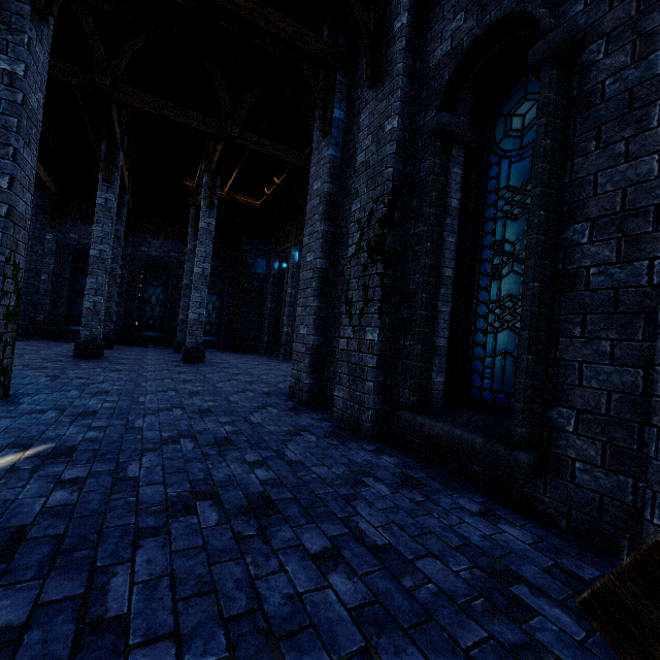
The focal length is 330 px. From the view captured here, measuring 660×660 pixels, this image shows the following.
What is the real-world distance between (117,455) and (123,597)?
195 centimetres

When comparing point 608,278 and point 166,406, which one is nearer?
point 608,278

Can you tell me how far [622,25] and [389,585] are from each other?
4.30 meters

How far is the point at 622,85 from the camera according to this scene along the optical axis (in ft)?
8.27

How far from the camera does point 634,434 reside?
2.27 meters

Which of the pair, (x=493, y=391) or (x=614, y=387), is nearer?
(x=614, y=387)

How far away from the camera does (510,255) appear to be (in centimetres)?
366

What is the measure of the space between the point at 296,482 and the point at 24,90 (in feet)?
19.7

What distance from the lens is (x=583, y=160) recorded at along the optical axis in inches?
107

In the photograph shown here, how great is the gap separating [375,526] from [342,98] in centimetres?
730

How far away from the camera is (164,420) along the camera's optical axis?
4.49 m

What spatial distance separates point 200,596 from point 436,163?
438 centimetres

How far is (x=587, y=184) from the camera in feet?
8.75

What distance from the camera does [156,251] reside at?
17.9 meters

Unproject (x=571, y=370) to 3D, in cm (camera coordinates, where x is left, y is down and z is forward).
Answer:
(-193, 33, 264)

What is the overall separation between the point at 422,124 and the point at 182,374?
7717mm

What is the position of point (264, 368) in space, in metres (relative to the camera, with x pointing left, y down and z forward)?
(2.38, 1.40, 11.97)

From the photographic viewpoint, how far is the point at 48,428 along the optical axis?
12.3 ft

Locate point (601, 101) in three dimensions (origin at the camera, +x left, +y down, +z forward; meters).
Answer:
(-2.17, -1.82, 2.63)

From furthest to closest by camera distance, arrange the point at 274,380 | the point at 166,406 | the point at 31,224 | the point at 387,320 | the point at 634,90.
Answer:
the point at 31,224, the point at 274,380, the point at 166,406, the point at 387,320, the point at 634,90

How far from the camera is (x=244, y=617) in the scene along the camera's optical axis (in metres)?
1.53

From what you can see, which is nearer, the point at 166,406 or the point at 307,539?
the point at 307,539

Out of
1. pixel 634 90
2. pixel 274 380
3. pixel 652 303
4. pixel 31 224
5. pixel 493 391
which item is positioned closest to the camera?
pixel 652 303
